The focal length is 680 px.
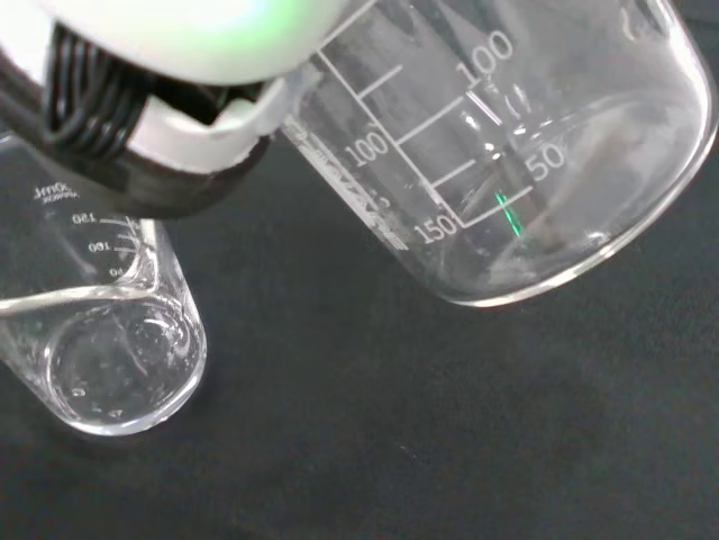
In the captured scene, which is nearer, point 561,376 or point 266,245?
point 561,376

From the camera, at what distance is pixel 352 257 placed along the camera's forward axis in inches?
12.16

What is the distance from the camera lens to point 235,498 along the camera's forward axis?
0.813 ft

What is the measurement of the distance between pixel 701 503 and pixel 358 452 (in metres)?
0.125

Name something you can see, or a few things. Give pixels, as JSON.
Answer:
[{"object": "held beaker", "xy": [507, 146]}, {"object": "standing beaker", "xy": [101, 348]}]

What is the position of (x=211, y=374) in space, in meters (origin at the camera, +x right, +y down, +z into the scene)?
(-0.060, 0.041, 0.275)

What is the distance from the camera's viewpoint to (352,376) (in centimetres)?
27.6

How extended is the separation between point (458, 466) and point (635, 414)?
7.3 cm

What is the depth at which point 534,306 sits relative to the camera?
0.296 metres

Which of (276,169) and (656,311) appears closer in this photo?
(656,311)

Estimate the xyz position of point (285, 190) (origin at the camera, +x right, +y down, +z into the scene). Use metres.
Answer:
(-0.037, -0.039, 0.331)

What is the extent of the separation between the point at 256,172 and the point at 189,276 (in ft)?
0.217

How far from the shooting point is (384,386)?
27.3 centimetres

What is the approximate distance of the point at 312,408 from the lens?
0.268 meters

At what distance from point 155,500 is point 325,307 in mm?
99

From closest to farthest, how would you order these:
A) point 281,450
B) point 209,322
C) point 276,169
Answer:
point 281,450 < point 209,322 < point 276,169

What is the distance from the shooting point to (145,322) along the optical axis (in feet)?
0.928

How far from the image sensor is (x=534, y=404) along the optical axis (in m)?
0.270
